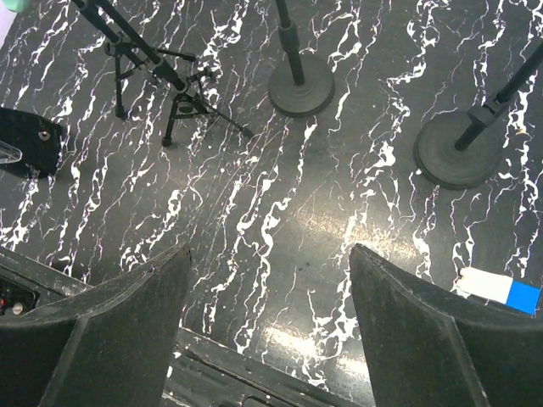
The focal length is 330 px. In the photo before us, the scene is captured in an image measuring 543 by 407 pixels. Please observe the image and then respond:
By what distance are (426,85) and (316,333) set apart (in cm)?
41.0

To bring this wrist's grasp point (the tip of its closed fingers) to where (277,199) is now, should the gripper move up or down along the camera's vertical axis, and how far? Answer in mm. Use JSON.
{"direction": "up", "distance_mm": 31}

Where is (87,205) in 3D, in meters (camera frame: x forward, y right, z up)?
(0.597, -0.333, 0.002)

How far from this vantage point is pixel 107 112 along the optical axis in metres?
0.628

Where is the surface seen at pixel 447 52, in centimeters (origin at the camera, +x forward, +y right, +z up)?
(51.3, 27.4, 24.0)

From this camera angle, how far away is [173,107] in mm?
517

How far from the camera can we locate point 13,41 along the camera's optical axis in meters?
0.719

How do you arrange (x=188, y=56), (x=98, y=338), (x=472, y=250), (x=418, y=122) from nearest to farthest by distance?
(x=98, y=338) < (x=472, y=250) < (x=418, y=122) < (x=188, y=56)

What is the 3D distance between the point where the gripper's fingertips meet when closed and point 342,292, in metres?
0.360

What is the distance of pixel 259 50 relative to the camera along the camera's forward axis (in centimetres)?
58.5

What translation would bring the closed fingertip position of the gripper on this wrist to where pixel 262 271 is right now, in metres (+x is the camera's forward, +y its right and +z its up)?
(0.359, -0.013, -0.079)

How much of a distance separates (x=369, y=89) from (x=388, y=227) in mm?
223

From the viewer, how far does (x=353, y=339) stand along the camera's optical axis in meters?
0.463

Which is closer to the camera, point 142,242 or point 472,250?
point 472,250

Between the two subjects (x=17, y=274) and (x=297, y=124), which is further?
(x=17, y=274)

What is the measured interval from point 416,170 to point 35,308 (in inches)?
26.93

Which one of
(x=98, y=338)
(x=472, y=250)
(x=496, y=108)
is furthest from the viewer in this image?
(x=472, y=250)

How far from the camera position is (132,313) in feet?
0.294

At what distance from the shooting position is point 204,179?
1.832 ft

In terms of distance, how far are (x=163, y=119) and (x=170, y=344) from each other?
54.2 cm

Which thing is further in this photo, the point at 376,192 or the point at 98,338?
the point at 376,192

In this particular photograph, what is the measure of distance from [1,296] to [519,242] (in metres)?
0.832

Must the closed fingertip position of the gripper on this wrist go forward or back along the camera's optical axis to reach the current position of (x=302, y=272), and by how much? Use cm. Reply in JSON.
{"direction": "forward", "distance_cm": 34.6}

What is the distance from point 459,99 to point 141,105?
539mm

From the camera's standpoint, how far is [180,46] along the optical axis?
24.51 inches

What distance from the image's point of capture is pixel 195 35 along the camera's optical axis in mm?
620

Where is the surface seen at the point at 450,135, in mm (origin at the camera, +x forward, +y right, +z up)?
(470, 255, 102)
